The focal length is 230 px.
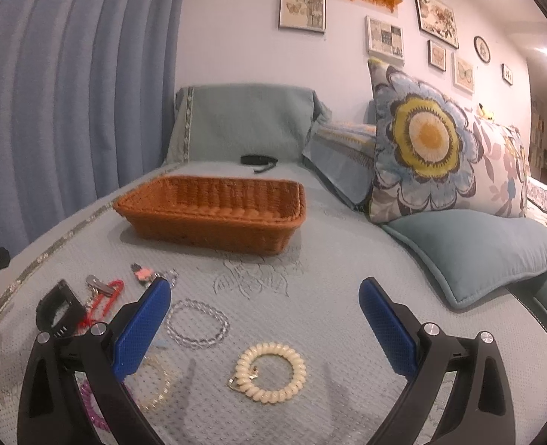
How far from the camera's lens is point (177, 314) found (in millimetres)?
204

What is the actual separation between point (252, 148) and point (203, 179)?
2.570 feet

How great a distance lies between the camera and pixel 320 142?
0.995m

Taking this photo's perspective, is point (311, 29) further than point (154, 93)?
Yes

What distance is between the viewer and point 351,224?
45.7 centimetres

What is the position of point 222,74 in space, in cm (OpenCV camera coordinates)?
(-30.9, -90.0, 117.4)

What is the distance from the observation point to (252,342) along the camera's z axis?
183 mm

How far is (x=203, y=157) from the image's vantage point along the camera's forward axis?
1.154 meters

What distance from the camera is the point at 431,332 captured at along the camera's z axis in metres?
0.060

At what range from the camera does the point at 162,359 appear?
15.3 centimetres

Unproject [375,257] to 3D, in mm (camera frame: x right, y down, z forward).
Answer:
(163, 56, 342)

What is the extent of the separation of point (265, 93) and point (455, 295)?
1236 millimetres

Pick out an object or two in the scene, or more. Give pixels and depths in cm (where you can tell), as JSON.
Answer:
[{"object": "wicker basket", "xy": [212, 214]}, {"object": "flower-print pillow", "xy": [425, 142], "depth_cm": 37.1}, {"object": "purple coil", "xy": [90, 411]}, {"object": "watch", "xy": [58, 309]}, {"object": "teal cushion", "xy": [470, 247]}, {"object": "black strap", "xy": [259, 160], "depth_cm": 109.0}]

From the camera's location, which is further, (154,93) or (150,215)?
(154,93)

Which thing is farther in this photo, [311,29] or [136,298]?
[311,29]

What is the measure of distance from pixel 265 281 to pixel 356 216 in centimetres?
33.2

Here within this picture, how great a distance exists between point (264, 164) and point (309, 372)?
3.330 ft

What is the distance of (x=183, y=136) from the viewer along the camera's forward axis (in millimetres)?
1129
